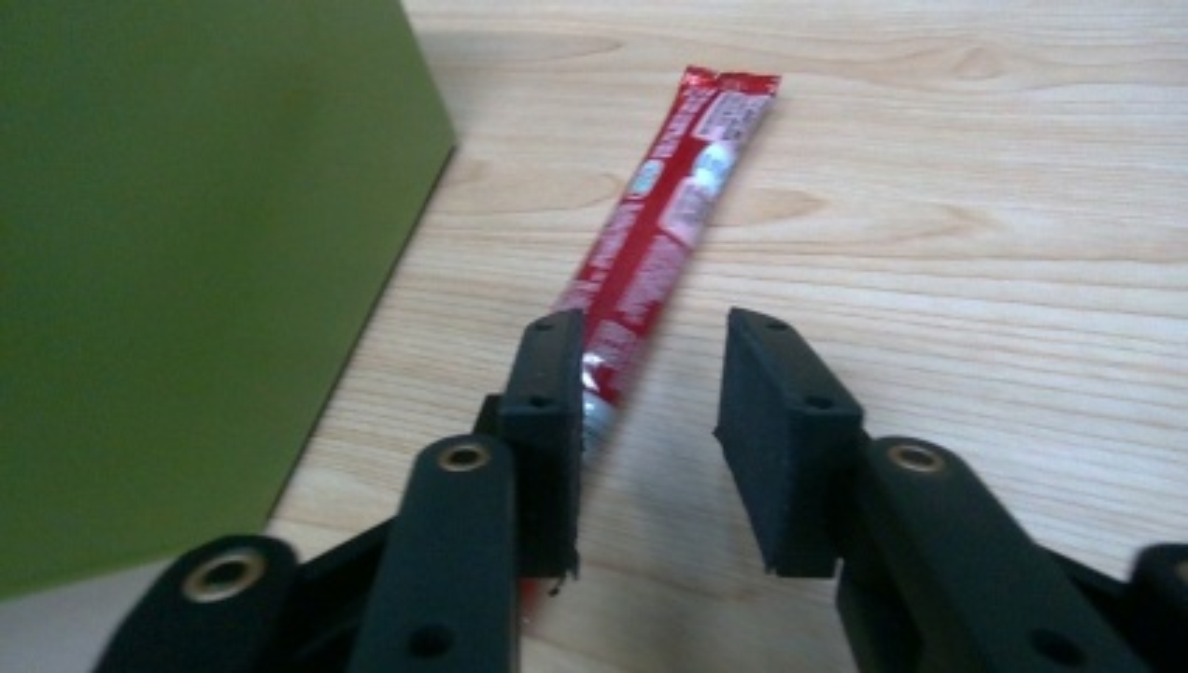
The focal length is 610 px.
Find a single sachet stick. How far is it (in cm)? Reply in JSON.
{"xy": [654, 239], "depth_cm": 13.7}
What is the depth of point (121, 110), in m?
0.087
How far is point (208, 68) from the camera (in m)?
0.100
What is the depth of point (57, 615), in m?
0.123
